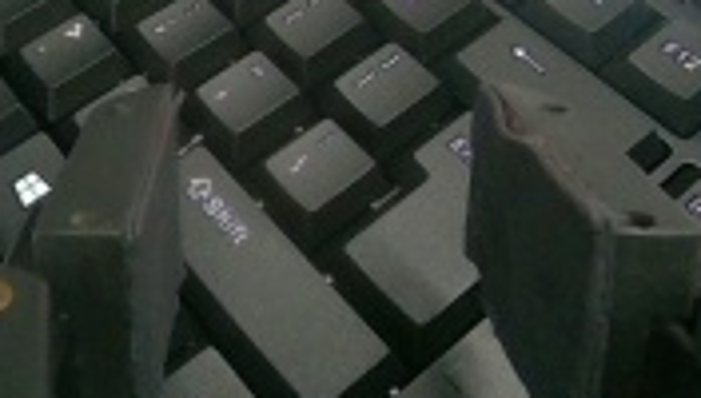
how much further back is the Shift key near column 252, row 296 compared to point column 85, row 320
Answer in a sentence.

The additional distance from the camera to the Shift key near column 252, row 296, beyond point column 85, row 320, is 55 mm.

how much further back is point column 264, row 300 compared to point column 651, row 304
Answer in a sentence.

The additional distance from the camera to point column 264, row 300, beyond point column 651, row 304, is 54 mm.

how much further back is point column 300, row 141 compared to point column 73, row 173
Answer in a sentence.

The additional distance from the camera to point column 300, row 141, beyond point column 73, row 173, is 61 mm.

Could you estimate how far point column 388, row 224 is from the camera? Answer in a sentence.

In camera coordinates, point column 388, row 224 has a depth of 134 mm.

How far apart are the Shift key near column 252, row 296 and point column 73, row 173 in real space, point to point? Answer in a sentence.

The 3D distance between the Shift key near column 252, row 296 and point column 73, row 173 comes to 53 mm.

